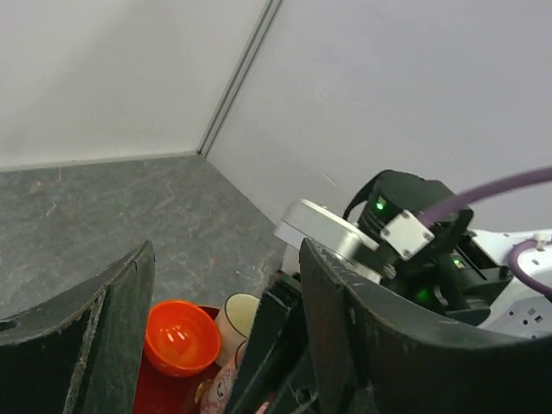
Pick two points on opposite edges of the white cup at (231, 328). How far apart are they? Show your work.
True size ≈ 10.8 cm
Edges: (219, 365), (243, 294)
Size in pixels = √((243 − 219)² + (365 − 294)²) = 75 px
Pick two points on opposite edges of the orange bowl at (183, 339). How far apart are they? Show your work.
True size ≈ 10.9 cm
Edges: (178, 377), (188, 302)
Size in pixels = √((188 − 178)² + (377 − 302)²) = 76 px
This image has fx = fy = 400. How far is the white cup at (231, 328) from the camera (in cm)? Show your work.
Depth = focal length × true size / size in pixels = 400 × 10.8 / 75 = 57.6 cm
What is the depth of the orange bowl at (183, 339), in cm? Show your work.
Depth = focal length × true size / size in pixels = 400 × 10.9 / 76 = 57.4 cm
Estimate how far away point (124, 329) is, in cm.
10.5
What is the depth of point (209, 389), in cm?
51.3
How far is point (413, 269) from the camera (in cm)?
28.2
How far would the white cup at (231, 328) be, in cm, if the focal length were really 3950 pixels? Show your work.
Depth = focal length × true size / size in pixels = 3950 × 10.8 / 75 = 568.8 cm
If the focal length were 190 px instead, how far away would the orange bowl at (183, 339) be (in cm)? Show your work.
Depth = focal length × true size / size in pixels = 190 × 10.9 / 76 = 27.2 cm
